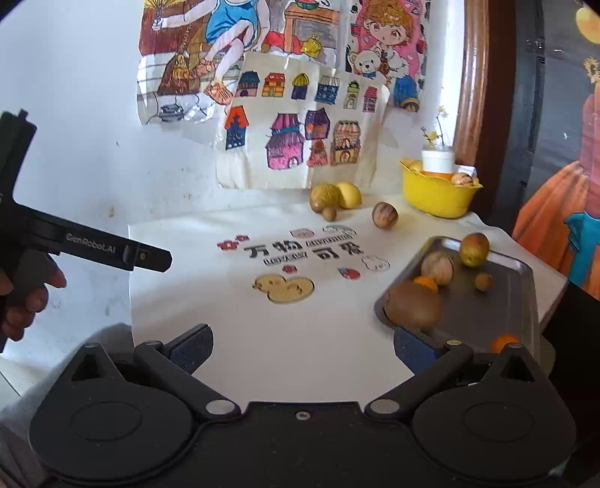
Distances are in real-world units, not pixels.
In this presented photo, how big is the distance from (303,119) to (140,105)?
0.980 feet

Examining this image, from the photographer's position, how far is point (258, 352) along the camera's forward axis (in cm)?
24.1

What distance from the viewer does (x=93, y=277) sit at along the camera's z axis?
431 mm

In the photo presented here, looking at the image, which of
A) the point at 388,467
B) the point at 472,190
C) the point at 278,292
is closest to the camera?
the point at 388,467

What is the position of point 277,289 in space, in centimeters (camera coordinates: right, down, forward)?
(-3.0, 3.5, 32.4)

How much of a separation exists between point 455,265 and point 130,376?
0.45 meters

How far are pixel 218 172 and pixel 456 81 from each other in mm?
642

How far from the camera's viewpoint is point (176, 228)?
0.43 metres

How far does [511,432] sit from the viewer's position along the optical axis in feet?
0.12

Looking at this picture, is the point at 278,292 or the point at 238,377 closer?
the point at 238,377

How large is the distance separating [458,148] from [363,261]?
0.49m

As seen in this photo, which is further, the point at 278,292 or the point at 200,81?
the point at 200,81

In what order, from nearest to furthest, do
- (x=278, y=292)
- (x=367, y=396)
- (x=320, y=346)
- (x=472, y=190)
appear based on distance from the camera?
(x=367, y=396) → (x=320, y=346) → (x=278, y=292) → (x=472, y=190)

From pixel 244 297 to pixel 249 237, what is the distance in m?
0.15

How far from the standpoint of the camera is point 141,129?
364mm

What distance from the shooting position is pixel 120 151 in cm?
36.3

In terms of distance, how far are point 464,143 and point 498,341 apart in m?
0.57

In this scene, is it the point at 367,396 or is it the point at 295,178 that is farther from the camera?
the point at 295,178

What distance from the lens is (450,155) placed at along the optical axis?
52.9cm

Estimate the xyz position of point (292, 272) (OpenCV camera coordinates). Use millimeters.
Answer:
(-14, 18, 356)

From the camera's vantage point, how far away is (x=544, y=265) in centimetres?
43.5

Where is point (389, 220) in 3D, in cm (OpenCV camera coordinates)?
(15.3, -6.9, 48.3)

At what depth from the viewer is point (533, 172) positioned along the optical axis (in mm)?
599
